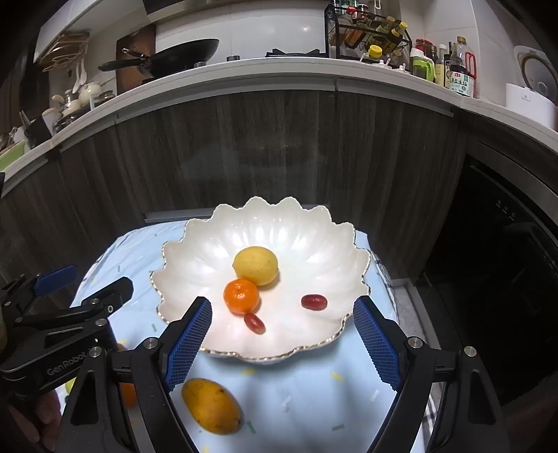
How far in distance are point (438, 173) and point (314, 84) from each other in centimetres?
43.8

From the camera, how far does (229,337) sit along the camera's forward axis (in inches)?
9.35

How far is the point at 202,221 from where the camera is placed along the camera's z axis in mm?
343

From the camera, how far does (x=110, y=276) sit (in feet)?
1.036

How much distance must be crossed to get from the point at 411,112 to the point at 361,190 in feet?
0.865

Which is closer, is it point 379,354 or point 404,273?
point 379,354

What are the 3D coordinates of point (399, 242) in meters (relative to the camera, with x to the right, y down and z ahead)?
(0.403, 0.008, 0.661)

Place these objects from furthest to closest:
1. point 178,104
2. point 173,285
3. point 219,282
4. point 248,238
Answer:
point 178,104 > point 248,238 > point 219,282 > point 173,285

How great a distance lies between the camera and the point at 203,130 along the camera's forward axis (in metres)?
0.449

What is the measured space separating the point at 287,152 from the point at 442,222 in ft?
1.758

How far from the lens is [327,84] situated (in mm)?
382

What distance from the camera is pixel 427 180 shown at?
0.512m

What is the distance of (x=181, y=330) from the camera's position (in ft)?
0.261

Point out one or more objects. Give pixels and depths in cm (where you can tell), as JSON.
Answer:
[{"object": "pan", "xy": [181, 53]}, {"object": "white scalloped bowl", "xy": [306, 251], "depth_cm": 34.7}, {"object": "tangerine", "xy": [241, 297], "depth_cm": 25.2}, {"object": "yellow lemon", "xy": [256, 265], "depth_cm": 27.4}, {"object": "mango", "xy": [211, 406], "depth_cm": 15.1}]

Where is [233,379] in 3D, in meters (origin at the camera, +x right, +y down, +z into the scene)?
(-0.054, 0.158, 0.202)

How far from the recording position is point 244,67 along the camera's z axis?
1.116 feet

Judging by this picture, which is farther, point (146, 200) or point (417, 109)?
point (146, 200)

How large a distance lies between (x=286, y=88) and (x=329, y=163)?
8.41 inches
